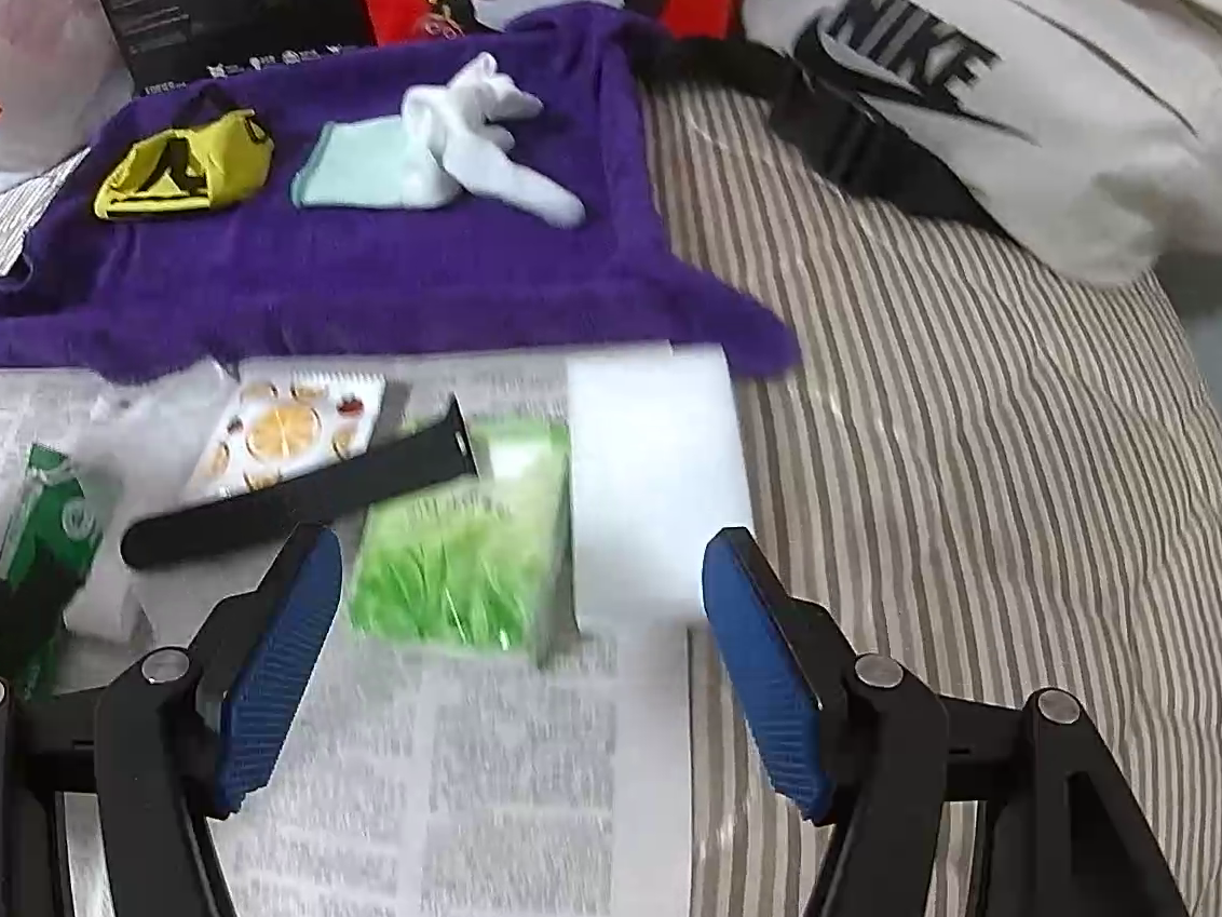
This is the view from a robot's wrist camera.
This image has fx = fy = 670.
Q: Which way, right or left in the image, would the green tissue pack be shoved if the fruit-print card @ 290,434 were pushed straight into it?
A: right
Q: Copying the photo's arrangement of the green tissue pack and the fruit-print card @ 290,434 onto a shelf, which side would the green tissue pack occupy, left or right?
A: right
